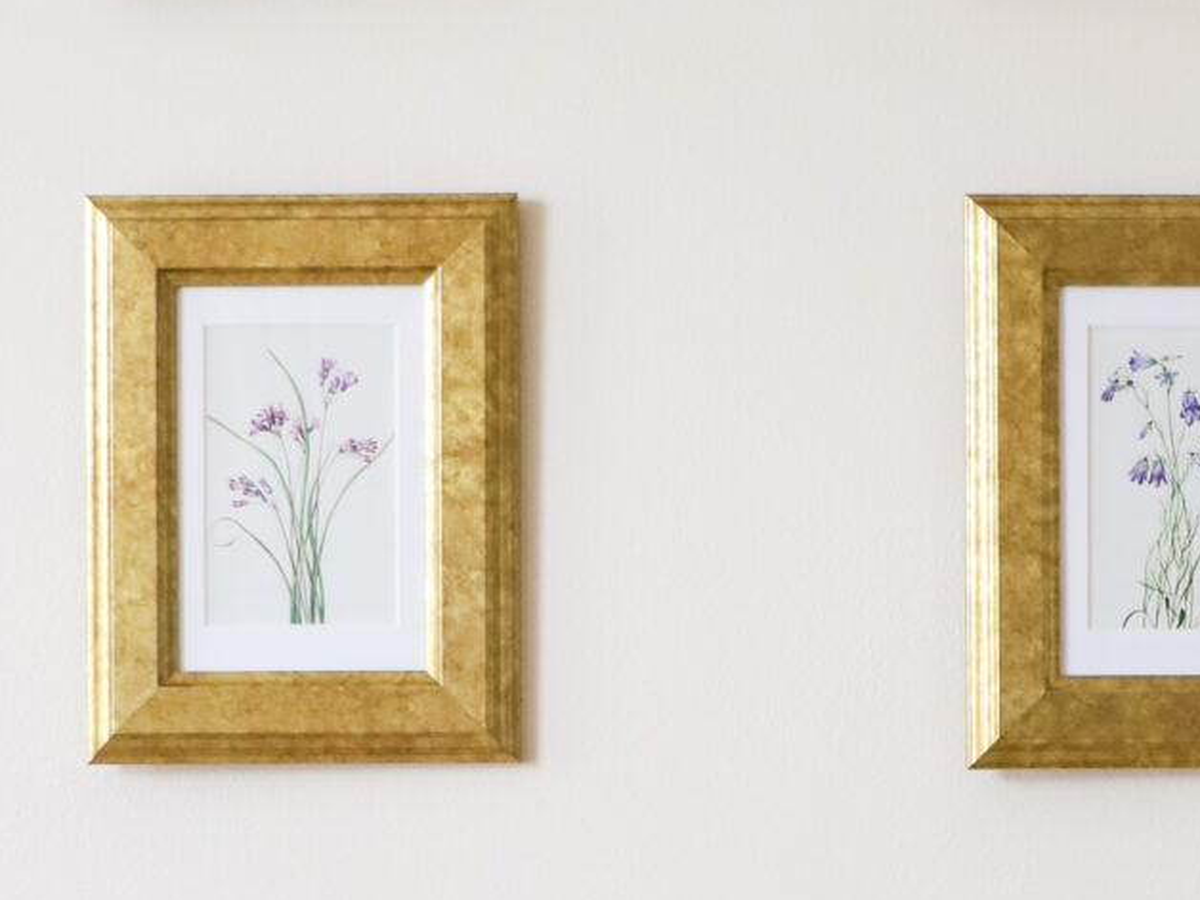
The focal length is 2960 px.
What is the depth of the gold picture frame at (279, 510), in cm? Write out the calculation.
Opposite edges: (304, 197), (304, 760)
Physical size ~ 32.3 cm
Size in pixels = 760 - 197 = 563 px
Distance from the camera = focal length * physical size / size in pixels = 2960 * 32.3 / 563 = 169.8 cm
